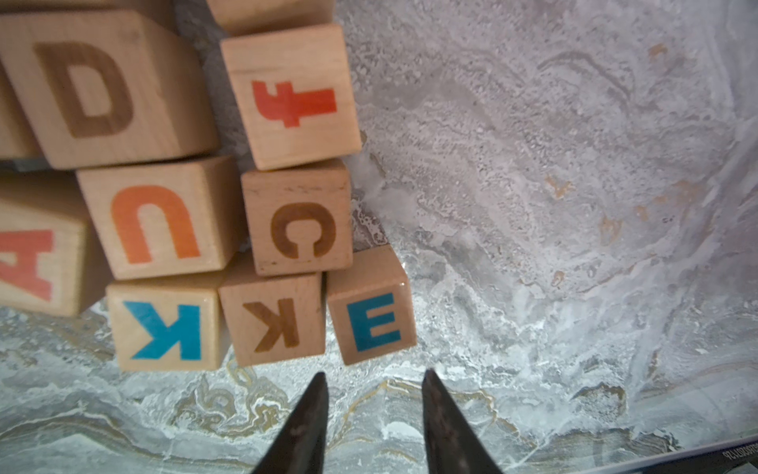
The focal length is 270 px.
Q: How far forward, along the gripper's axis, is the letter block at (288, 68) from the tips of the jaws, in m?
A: 0.014 m in the pointing direction.
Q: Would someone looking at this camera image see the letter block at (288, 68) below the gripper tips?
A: No.
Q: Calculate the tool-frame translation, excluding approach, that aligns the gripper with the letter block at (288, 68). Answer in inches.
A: It's 0.9 in left and 3.6 in up.
